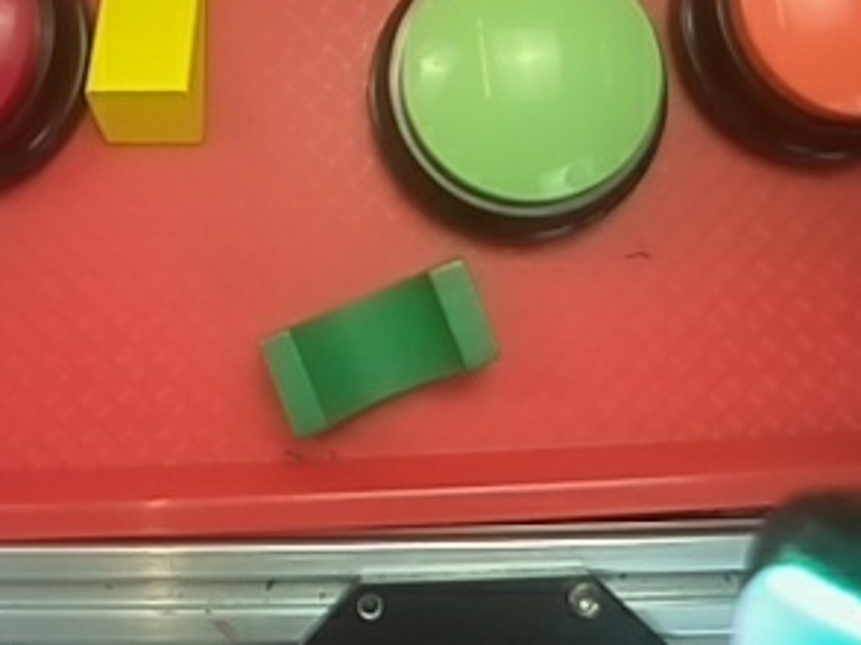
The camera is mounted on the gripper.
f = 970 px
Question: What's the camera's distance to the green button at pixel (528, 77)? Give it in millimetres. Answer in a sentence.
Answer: Measured from the camera, the green button at pixel (528, 77) is 263 mm away.

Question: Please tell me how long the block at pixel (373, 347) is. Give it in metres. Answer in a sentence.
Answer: The length of the block at pixel (373, 347) is about 0.06 m.

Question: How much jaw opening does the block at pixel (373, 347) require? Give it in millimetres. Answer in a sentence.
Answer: The real-world width of the block at pixel (373, 347) is close to 31 mm.

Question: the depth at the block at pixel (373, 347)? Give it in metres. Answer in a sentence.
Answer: Along the camera's viewing axis, the block at pixel (373, 347) is 0.28 m out.

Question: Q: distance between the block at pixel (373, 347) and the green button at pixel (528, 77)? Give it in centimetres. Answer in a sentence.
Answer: The straight-line distance between the block at pixel (373, 347) and the green button at pixel (528, 77) is 9 cm.

